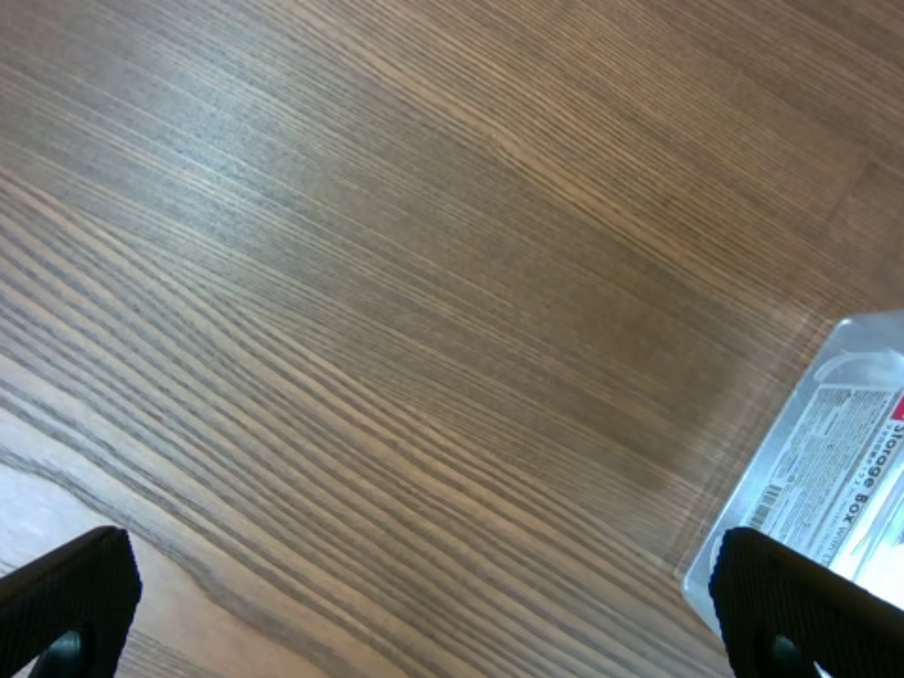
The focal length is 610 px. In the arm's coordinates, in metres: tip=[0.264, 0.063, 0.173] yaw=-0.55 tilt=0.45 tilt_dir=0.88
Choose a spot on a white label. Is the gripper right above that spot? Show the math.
White label: at (857, 420)
Going straight down, the gripper lands at: (399, 410)
Gap right in the image ≈ 0.181 m
Gap up in the image ≈ 0.003 m
Image right, in the arm's axes = (cos(yaw), sin(yaw)) = (cos(-0.55), sin(-0.55)) = (0.853, -0.523)
Image up, in the arm's axes = (-sin(yaw), cos(yaw)) = (0.523, 0.853)
Move = gap right × image right + gap up × image up = 0.181 × (0.853, -0.523) + 0.003 × (0.523, 0.853) = (0.156, -0.092) m
New position = tip + move = (0.264, 0.063) + (0.156, -0.092) = (0.420, -0.029) m
Length of the move = √(0.156² + (-0.092)²) = 0.181 m
Lined up (within 0.02 m)? 0.181 ≥ 0.02, so no
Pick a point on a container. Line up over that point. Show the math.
Container: at (863, 486)
Going straight down, the gripper lands at: (399, 410)
Gap right in the image ≈ 0.166 m
Gap up in the image ≈ -0.018 m
Image right, in the arm's axes = (cos(yaw), sin(yaw)) = (cos(-0.55), sin(-0.55)) = (0.853, -0.523)
Image up, in the arm's axes = (-sin(yaw), cos(yaw)) = (0.523, 0.853)
Move = gap right × image right + gap up × image up = 0.166 × (0.853, -0.523) + (-0.018) × (0.523, 0.853) = (0.132, -0.102) m
New position = tip + move = (0.264, 0.063) + (0.132, -0.102) = (0.396, -0.039) m
Length of the move = √(0.132² + (-0.102)²) = 0.167 m
Already lined up (within 0.02 m)? 0.167 ≥ 0.02, so no
